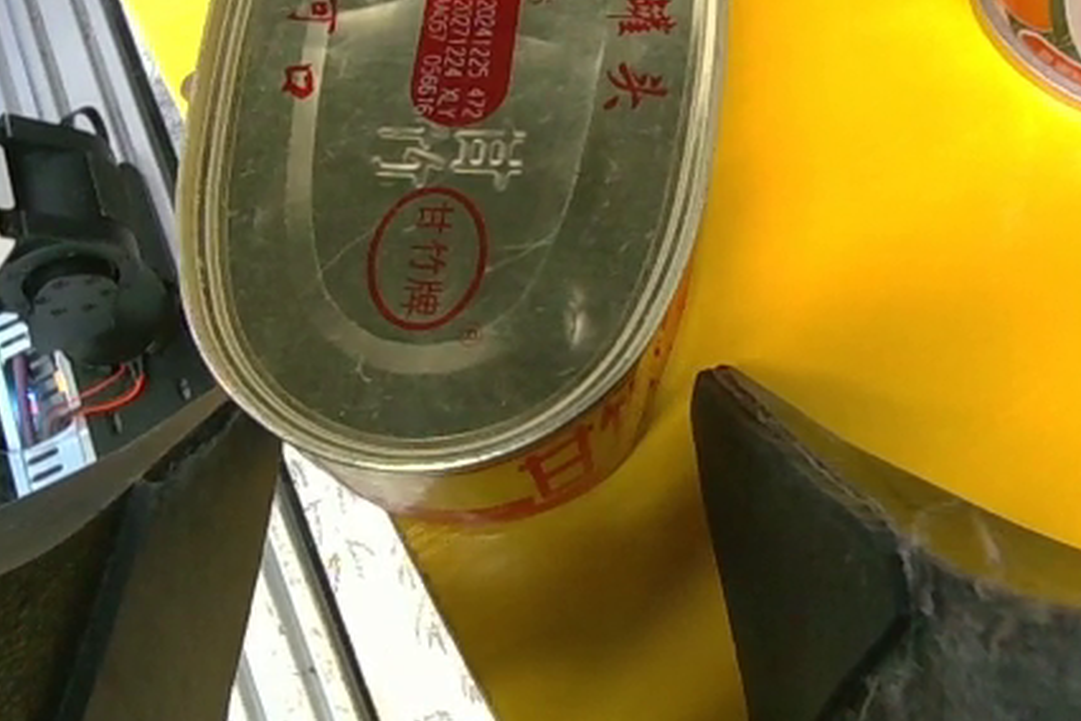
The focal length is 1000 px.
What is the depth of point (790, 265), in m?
0.162
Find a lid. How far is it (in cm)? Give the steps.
Position in the image: (460, 72)
Endpoints: (213, 20), (717, 80)
Span in the image = √((717 - 213)² + (80 - 20)²) = 508 px
Real span ≈ 7.1 cm
Depth = focal length × real span / span in the image = 1000 × 7.1 / 508 = 14.0 cm
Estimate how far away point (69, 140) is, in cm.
45.4
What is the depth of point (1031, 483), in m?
0.142
